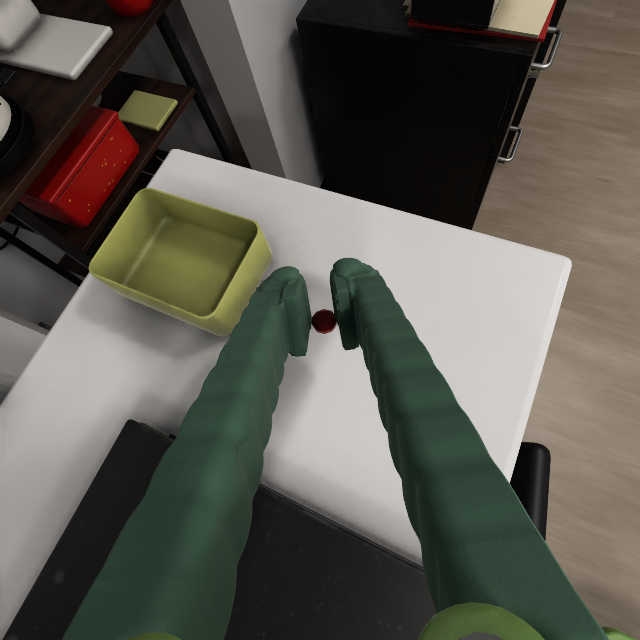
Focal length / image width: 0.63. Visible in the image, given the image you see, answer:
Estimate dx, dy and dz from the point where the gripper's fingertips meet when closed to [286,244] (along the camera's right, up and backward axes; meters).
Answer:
(-0.027, 0.049, -0.092)

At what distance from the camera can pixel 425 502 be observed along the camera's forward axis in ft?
0.264

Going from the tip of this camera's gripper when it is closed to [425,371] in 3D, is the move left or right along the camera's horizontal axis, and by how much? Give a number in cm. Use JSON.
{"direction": "right", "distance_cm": 3.1}

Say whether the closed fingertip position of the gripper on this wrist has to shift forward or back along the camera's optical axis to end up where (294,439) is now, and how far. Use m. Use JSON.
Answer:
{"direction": "forward", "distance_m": 0.037}

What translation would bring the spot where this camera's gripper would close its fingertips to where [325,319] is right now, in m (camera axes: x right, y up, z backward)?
(0.003, -0.011, -0.006)

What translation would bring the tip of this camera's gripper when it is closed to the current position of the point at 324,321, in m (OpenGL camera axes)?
(0.002, -0.012, -0.005)

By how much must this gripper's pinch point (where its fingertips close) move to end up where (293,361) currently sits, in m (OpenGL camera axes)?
(-0.019, -0.041, -0.057)

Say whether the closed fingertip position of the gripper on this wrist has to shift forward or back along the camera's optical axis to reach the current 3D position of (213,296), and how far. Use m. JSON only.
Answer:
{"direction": "forward", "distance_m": 0.083}

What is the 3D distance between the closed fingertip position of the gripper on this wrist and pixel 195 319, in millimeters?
95

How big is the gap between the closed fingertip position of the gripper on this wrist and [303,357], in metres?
0.069

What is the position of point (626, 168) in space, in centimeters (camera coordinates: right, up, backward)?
(100.3, 49.6, -134.5)

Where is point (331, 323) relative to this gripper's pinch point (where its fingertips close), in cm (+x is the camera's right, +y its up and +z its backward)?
(0.6, -1.3, -0.5)

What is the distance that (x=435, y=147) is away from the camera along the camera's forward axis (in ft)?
3.184

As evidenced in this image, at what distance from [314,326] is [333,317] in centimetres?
1.2

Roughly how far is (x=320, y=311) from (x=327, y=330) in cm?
1.2

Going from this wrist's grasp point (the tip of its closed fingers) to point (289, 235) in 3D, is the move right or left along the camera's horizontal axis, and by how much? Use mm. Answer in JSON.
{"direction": "left", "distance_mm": 25}

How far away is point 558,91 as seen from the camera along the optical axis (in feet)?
4.909

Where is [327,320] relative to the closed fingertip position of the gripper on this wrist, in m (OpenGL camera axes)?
(0.004, -0.012, -0.006)

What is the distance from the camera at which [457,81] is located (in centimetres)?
79.9

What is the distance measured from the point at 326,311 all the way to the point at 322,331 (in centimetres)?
1.2
